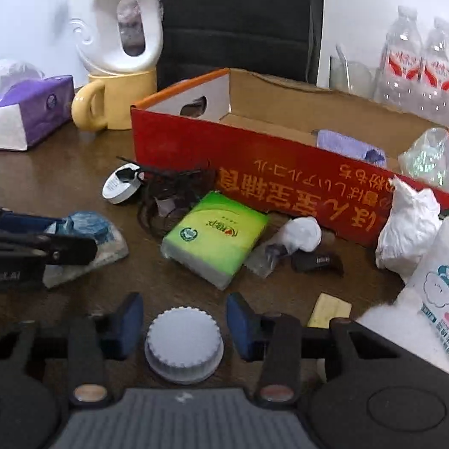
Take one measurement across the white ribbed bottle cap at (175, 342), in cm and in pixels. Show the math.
Actual size ≈ 3.9 cm
Edges: (146, 336), (223, 354)
Apparent size = √((223 − 146)² + (354 − 336)²) = 79 px
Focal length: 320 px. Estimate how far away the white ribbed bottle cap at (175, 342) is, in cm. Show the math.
Depth = focal length × actual size ÷ apparent size = 320 × 3.9 ÷ 79 = 15.8 cm
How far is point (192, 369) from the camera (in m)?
0.134
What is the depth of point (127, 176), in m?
0.262
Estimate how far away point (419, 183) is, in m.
0.170
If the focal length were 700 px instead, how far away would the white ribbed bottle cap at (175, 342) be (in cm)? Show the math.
Depth = focal length × actual size ÷ apparent size = 700 × 3.9 ÷ 79 = 34.6 cm
